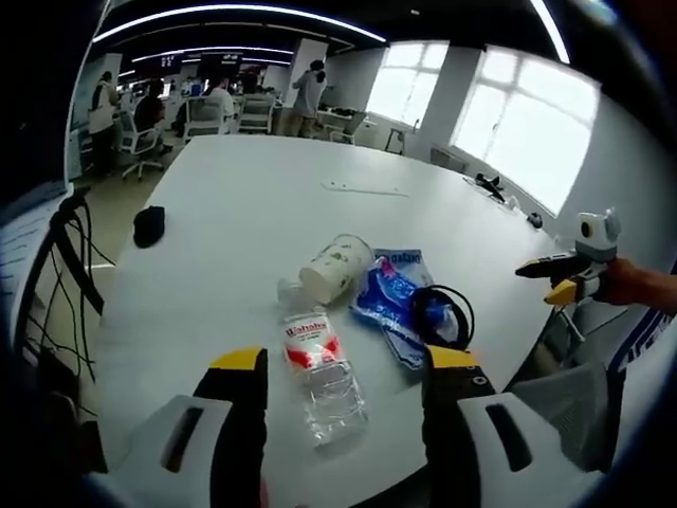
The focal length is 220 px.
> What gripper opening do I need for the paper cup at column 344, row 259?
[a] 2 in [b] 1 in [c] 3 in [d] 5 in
a
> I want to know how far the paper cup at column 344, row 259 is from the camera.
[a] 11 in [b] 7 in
a
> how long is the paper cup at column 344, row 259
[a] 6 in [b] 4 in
b
